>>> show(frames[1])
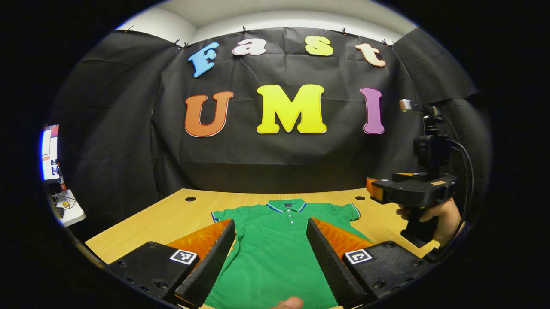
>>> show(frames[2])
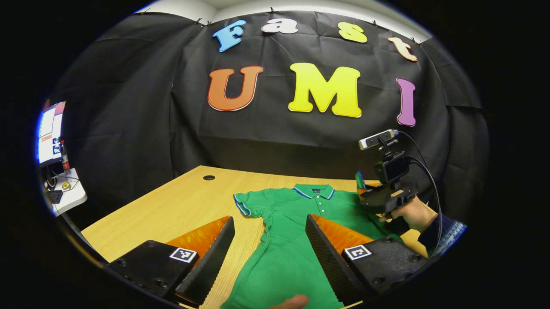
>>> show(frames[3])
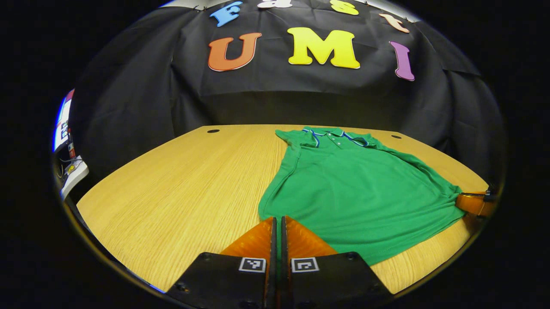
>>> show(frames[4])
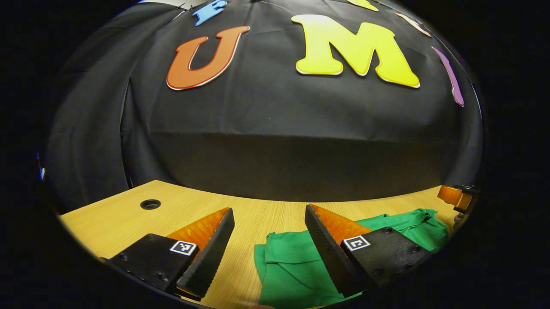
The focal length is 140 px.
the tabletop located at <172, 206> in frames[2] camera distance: 30.7 centimeters.
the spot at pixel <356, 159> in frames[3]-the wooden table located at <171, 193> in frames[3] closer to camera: The wooden table located at <171, 193> in frames[3].
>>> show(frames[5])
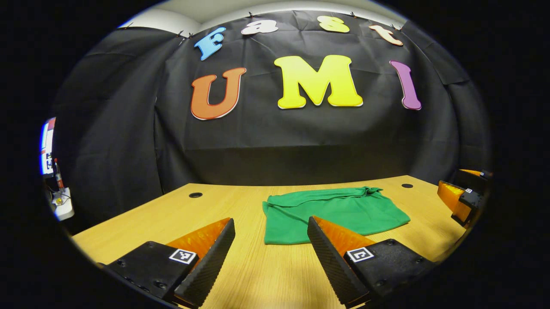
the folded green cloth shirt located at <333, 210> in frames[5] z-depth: 29.4 centimeters.
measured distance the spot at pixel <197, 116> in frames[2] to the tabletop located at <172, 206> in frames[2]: 51.4 centimeters.
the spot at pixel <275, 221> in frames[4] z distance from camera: 25.3 centimeters.
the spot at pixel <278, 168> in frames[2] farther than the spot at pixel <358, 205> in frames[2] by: 25.2 centimeters.
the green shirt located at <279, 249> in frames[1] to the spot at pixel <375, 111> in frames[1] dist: 84.8 centimeters.
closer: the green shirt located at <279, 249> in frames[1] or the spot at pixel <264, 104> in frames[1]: The green shirt located at <279, 249> in frames[1].
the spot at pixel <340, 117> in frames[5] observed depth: 44.1 centimeters.
